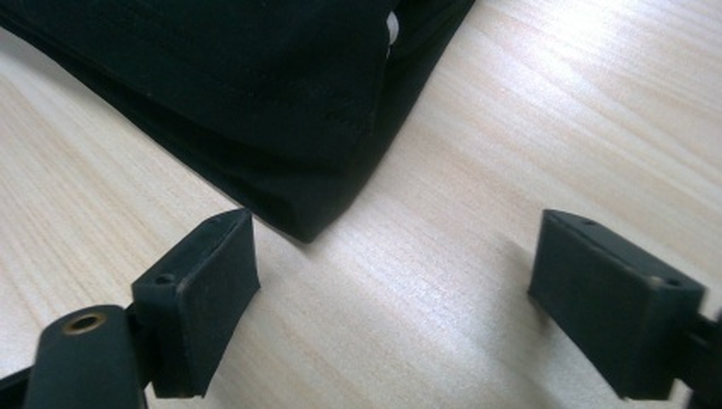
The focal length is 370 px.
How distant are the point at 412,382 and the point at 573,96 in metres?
0.12

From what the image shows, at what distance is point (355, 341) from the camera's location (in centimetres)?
10.3

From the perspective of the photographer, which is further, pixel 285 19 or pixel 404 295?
pixel 285 19

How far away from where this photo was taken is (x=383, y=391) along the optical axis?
98 millimetres

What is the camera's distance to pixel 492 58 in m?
0.15

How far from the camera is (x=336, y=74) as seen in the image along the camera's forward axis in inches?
5.43

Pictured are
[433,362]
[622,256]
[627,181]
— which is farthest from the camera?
[627,181]

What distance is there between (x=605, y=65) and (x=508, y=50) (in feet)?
0.13

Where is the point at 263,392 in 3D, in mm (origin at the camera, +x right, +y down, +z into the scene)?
(-26, 50, 98)

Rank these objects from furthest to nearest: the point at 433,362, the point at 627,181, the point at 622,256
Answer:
the point at 627,181
the point at 433,362
the point at 622,256

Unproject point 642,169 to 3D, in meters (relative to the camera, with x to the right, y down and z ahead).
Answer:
(0.097, -0.012, 0.127)

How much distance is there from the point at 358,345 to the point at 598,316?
5.9 cm

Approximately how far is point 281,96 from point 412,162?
0.177 feet

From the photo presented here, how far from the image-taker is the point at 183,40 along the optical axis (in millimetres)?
146

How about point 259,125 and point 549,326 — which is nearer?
point 549,326

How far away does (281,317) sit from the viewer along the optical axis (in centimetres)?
10.6

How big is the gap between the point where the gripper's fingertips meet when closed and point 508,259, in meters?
0.04

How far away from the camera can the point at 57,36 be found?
0.487 feet

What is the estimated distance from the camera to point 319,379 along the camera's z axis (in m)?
0.10

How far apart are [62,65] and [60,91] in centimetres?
1.2

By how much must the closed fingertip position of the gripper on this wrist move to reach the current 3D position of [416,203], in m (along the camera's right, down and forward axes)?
(0.009, -0.007, 0.009)

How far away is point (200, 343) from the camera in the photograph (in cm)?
6.6

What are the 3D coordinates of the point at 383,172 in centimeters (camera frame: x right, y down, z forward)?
(0.8, -1.1, 12.6)

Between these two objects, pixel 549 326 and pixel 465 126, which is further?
pixel 465 126

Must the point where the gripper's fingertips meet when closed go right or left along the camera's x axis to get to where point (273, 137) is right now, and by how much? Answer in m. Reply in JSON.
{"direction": "left", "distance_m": 0.039}

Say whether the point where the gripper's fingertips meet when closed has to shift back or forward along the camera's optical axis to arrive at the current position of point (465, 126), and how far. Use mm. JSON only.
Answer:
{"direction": "forward", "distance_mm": 22}

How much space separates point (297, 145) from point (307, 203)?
0.071 ft
